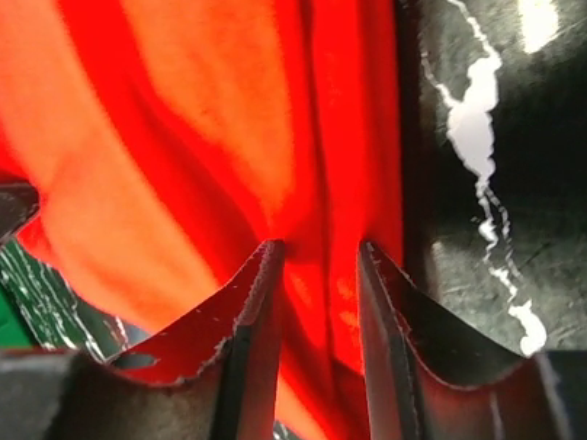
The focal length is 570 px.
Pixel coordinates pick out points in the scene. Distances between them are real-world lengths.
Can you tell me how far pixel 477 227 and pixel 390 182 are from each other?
0.91 inches

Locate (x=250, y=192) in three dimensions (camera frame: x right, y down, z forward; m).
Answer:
(-0.011, -0.008, 0.152)

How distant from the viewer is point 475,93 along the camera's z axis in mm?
116

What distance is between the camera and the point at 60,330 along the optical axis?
0.478 metres

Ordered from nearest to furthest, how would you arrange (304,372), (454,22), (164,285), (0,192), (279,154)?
(454,22) < (279,154) < (304,372) < (164,285) < (0,192)

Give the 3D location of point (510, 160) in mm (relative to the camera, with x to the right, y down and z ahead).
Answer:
(46, -13, 118)

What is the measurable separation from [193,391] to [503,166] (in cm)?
8.9

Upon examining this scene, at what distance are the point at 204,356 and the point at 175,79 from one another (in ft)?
0.299

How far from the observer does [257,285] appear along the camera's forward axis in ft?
0.370

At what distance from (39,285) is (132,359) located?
415 mm

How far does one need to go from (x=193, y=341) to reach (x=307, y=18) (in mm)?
71

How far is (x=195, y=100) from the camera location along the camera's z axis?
0.148m

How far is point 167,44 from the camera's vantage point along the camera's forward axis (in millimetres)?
145

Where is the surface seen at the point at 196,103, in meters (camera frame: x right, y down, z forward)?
(-0.025, -0.030, 0.148)

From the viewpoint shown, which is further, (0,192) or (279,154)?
(0,192)

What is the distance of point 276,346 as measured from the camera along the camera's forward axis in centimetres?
13.1

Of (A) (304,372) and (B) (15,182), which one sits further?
(B) (15,182)

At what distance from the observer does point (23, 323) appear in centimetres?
56.4

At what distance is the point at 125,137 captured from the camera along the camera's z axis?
0.532 feet

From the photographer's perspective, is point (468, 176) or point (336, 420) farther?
point (336, 420)

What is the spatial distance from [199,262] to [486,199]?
81mm

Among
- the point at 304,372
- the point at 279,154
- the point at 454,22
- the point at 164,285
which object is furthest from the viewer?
the point at 164,285

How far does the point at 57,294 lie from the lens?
42.7 centimetres
